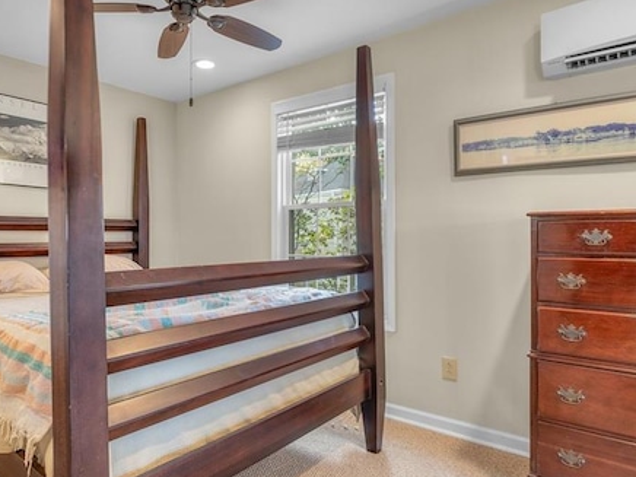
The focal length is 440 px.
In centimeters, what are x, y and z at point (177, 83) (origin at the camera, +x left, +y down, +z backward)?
(117, -128, -356)

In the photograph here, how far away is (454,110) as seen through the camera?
268 centimetres

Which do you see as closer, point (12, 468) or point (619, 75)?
point (12, 468)

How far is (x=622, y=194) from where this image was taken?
2255 mm

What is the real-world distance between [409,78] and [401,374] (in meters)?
1.84

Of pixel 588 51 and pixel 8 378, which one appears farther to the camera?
pixel 588 51

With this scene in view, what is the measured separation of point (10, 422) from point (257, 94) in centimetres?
286

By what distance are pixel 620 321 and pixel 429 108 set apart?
1521 millimetres

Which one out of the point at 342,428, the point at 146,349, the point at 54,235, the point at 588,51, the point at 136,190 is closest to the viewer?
the point at 54,235

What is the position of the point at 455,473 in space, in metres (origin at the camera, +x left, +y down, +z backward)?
(-0.65, 1.13, -2.22)

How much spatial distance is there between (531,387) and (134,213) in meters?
3.15

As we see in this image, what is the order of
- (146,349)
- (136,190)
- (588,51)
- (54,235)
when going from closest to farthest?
(54,235) → (146,349) → (588,51) → (136,190)

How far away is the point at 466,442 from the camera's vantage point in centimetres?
257

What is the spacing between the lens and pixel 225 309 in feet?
5.77

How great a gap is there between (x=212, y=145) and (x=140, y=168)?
0.65 metres

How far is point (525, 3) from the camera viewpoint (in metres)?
2.46

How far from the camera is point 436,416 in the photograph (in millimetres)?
2728

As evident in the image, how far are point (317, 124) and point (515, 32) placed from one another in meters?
1.32

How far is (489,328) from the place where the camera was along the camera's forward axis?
8.42ft

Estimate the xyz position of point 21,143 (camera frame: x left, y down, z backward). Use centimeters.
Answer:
(214, -69, -295)

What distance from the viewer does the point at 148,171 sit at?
3.78m

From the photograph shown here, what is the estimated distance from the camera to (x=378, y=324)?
239cm

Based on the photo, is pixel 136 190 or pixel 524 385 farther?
pixel 136 190
